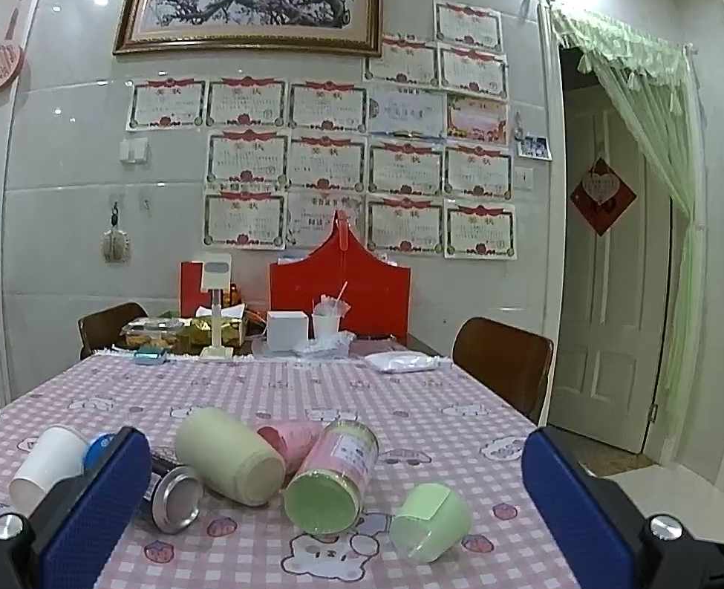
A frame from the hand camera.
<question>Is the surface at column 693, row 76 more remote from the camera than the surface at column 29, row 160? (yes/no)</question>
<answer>yes</answer>
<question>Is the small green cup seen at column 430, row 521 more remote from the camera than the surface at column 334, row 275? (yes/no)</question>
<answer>no</answer>
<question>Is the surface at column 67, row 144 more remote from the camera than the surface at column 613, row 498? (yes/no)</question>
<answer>yes</answer>
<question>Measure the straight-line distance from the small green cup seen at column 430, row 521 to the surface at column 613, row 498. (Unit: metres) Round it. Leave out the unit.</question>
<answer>0.3</answer>
